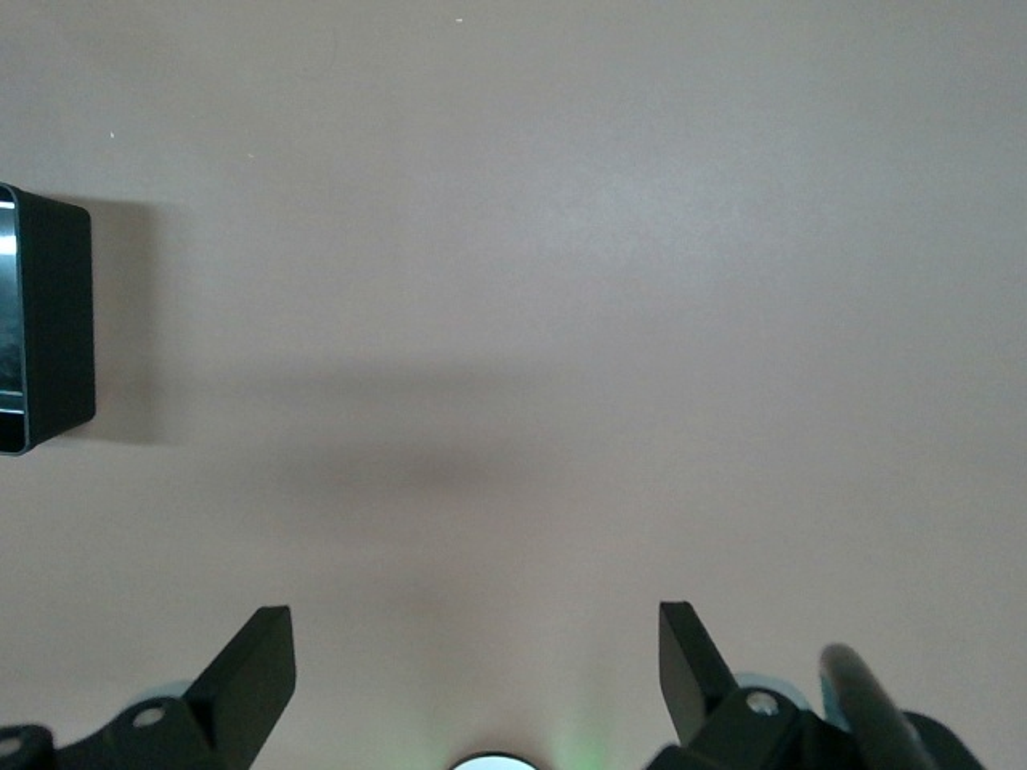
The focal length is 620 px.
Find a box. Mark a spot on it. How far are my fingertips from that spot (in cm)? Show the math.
Where the fingertips would meet: at (476, 613), depth ≈ 16.4 cm
Box: at (48, 323), depth ≈ 55.6 cm
Forward = object depth - fingertip depth = 55.6 - 16.4 = 39.2 cm
Right of the fingertips ≈ -41.3 cm
Down from the fingertips ≈ -11.8 cm
Straight-line distance = √(forward² + right² + down²) = √(39.2² + (-41.3)² + (-11.8)²) = 58.2 cm
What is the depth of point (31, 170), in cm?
61.5
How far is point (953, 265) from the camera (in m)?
0.605
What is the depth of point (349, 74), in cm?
59.3
